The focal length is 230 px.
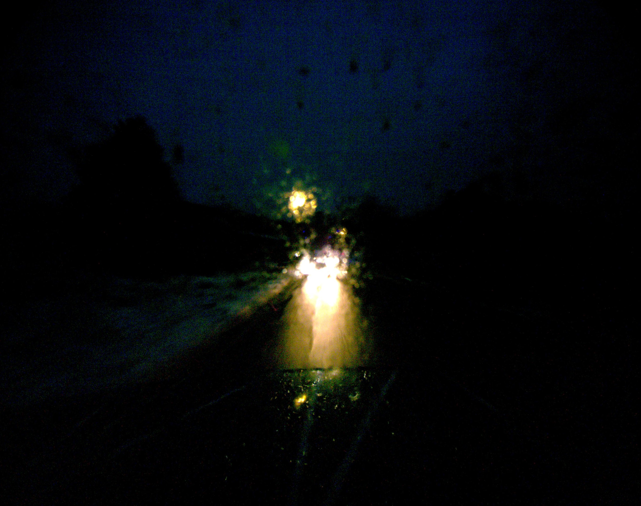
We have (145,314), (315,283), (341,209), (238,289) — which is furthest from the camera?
(341,209)

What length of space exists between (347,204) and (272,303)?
2759 centimetres

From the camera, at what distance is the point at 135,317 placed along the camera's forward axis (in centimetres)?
656

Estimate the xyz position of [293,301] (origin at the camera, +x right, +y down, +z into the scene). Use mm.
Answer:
(-1008, 1633, 7929)

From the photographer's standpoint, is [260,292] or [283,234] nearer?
[260,292]

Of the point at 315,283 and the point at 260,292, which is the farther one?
the point at 315,283

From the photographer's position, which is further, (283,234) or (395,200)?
(283,234)

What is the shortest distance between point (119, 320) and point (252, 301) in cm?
355

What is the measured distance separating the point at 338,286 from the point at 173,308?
23.5 ft

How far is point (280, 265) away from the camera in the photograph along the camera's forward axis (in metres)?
26.1

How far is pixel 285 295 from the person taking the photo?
9090mm

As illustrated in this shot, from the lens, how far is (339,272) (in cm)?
2034

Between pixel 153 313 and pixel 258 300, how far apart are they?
120 inches

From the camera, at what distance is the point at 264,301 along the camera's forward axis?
7.79 metres

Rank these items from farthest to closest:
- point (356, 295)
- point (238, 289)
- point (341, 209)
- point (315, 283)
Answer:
point (341, 209) > point (315, 283) > point (238, 289) > point (356, 295)

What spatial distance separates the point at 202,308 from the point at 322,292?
4600 millimetres

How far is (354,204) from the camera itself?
33.5 metres

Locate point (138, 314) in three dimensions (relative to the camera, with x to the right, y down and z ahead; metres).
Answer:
(-5.54, 1.79, 6.80)

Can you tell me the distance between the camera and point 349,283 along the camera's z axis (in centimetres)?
1344

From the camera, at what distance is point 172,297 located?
9.06 metres

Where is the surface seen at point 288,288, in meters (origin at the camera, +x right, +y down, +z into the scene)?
(-1.63, 1.58, 10.93)

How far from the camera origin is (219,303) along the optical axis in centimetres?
801

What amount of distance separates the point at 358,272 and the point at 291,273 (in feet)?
21.6
